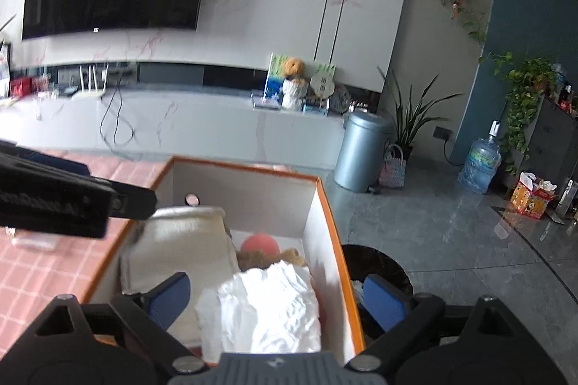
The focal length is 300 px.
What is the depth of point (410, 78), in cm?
175.2
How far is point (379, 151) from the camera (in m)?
1.497
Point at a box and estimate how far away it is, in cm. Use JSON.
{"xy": [529, 200], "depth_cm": 179.5}
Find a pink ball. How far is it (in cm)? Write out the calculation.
Pixel: (257, 242)
Opposite edges: (244, 241), (278, 246)
Apparent span = √((278 - 244)² + (246 - 241)²) = 34 px
Physical span ≈ 4.4 cm
Distance from the camera = focal length · physical span / apparent span = 300 · 4.4 / 34 = 38.8 cm
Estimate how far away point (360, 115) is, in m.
1.477
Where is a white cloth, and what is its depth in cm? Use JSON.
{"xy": [187, 240], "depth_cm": 29.3}
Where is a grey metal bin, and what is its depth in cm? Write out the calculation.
Pixel: (359, 162)
Opposite edges: (341, 146), (383, 158)
Apparent span = √((383 - 341)² + (158 - 146)²) = 44 px
Physical span ≈ 23.2 cm
Distance from the camera = focal length · physical span / apparent span = 300 · 23.2 / 44 = 158.2 cm
